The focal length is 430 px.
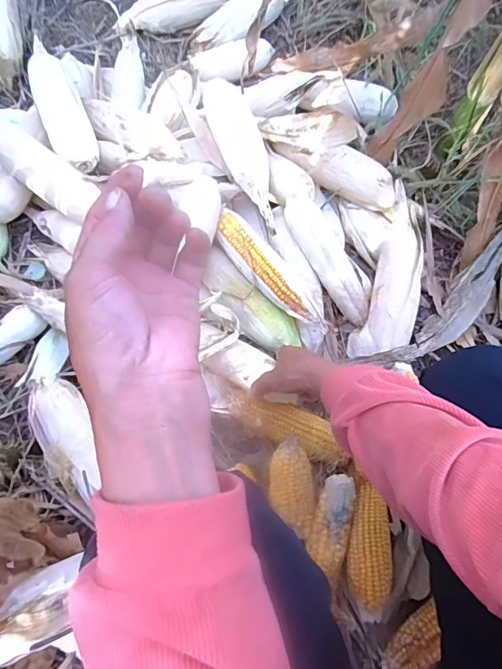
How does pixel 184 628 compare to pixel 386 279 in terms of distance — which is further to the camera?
pixel 386 279

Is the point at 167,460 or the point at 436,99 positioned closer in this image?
the point at 167,460

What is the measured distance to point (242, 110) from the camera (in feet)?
2.17

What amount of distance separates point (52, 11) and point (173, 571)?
39.23 inches

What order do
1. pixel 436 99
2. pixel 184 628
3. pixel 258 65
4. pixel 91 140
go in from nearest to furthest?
pixel 184 628, pixel 436 99, pixel 91 140, pixel 258 65

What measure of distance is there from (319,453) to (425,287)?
0.32 meters

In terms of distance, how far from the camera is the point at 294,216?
636 mm

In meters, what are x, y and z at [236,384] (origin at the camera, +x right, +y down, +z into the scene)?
(-0.020, 0.069, 0.608)

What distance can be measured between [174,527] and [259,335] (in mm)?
454

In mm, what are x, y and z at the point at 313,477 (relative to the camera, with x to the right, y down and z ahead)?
(86, 196, 594)

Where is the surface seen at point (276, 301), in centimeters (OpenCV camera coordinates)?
(3.7, -4.9, 63.9)

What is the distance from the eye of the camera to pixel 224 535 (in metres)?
0.22

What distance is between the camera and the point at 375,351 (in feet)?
2.08

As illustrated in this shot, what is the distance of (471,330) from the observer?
692mm

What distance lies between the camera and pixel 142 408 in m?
0.21

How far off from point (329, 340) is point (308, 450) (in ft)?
0.60

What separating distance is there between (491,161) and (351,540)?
0.54 metres

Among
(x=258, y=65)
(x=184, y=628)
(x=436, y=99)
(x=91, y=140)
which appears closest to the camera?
(x=184, y=628)

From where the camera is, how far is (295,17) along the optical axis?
811 millimetres

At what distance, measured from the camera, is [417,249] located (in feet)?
2.08

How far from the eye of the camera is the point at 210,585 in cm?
20.5

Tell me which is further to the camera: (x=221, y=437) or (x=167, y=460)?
(x=221, y=437)

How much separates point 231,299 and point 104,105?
0.37 meters
